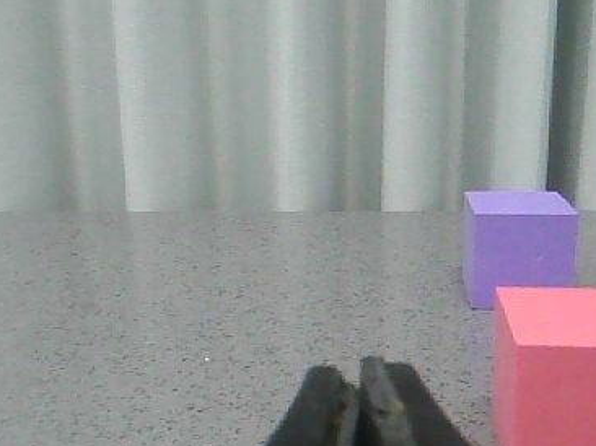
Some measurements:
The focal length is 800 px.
Operator: Checking: how far is the point at (111, 368) from the point at (101, 192)?
A: 188 mm B: 374 mm
Robot: B: 374 mm
Operator: Determine whether the point at (530, 259) is positioned at a distance of less than 300 mm from the camera.
A: Yes B: No
Robot: B: No
Operator: Does the point at (204, 183) fall at a range of less than 1000 mm from the camera?
A: No B: Yes
Robot: B: Yes
Operator: Estimate how far the point at (204, 183) lies from the point at (447, 292) in the physical scene.
A: 460 mm B: 149 mm C: 316 mm D: 217 mm
Robot: C: 316 mm
Operator: Tell me the distance from the viewpoint to the point at (289, 52).
A: 373 mm B: 682 mm
Robot: B: 682 mm
Operator: Length of the straight line joining the point at (147, 415) and the point at (530, 259)?
A: 374 mm B: 237 mm
Robot: B: 237 mm
Operator: I want to know how far the point at (111, 368) is from the camera.
A: 662 mm B: 413 mm
Robot: B: 413 mm
Operator: Quick one: depth of the point at (147, 415)?
A: 208 mm B: 362 mm
Robot: B: 362 mm
